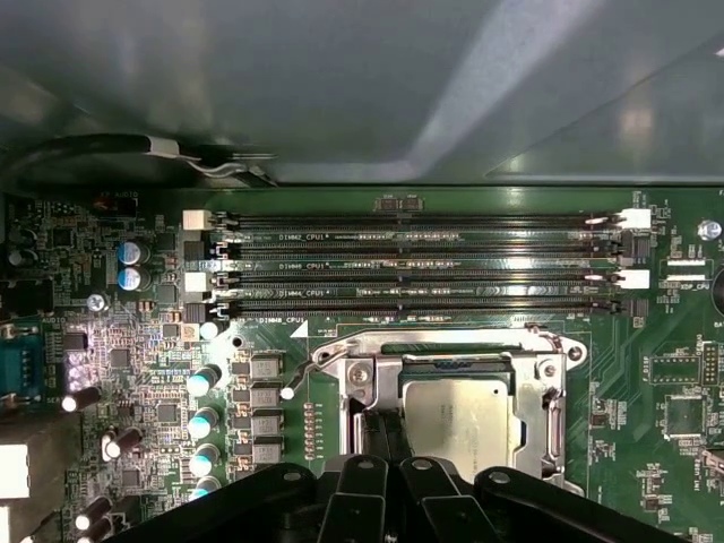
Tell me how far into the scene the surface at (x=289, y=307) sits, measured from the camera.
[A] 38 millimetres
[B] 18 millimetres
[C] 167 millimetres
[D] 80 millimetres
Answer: C
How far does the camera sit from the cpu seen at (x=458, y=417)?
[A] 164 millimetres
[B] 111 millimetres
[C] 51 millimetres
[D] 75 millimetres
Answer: A
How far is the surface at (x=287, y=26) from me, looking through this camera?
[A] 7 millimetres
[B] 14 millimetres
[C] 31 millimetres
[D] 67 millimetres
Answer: D
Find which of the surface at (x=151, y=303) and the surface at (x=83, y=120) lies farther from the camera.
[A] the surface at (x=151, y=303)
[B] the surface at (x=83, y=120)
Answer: A
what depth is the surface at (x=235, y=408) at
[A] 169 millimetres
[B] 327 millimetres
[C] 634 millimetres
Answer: A
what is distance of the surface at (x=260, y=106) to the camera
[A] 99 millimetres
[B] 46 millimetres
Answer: A
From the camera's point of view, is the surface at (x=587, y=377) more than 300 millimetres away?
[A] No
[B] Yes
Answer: A
